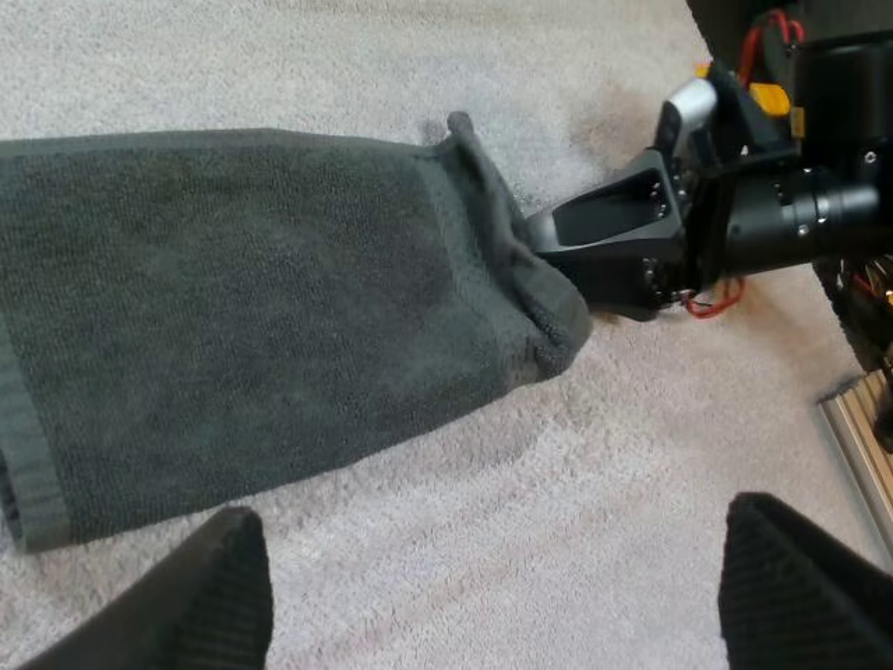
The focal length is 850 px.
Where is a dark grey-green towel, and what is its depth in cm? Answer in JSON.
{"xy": [240, 310], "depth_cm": 33.3}
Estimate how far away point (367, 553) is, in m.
0.34
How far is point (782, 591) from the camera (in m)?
0.09
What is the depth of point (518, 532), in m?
0.39
